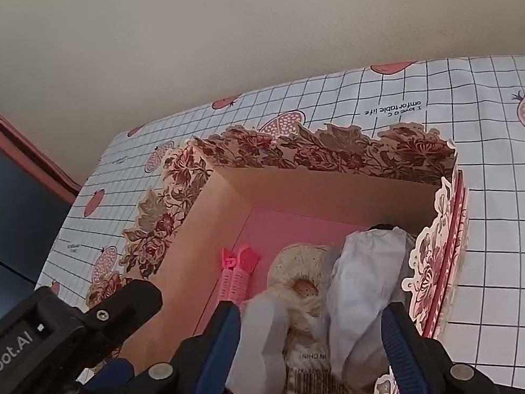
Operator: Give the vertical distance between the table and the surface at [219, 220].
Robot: 1.4 in.
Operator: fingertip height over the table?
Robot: 4.9 in.
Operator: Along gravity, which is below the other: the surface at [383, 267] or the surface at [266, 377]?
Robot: The surface at [266, 377].
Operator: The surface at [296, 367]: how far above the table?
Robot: 1.8 in.
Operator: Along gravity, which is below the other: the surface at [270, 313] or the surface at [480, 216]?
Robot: The surface at [480, 216].
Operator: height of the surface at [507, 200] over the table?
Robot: 0.0 in.
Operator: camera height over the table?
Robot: 9.6 in.
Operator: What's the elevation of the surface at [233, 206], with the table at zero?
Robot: 1.1 in.
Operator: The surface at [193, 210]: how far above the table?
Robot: 2.7 in.
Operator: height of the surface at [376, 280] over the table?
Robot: 3.4 in.
